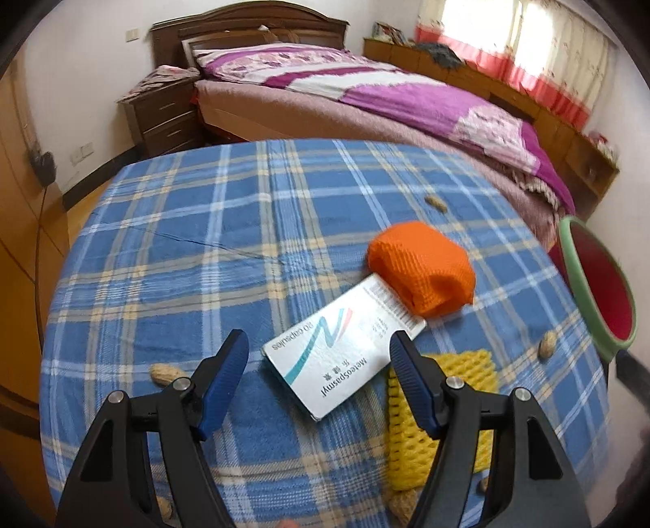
In terms of distance to the camera, between the point at (189, 152) and the point at (396, 367) the larger belongs to the point at (189, 152).
From the viewpoint, the point at (427, 139) is farther than the point at (174, 377) by approximately 0.528 meters.
In this image, the depth of the point at (325, 292) is roughly 0.173 meters.
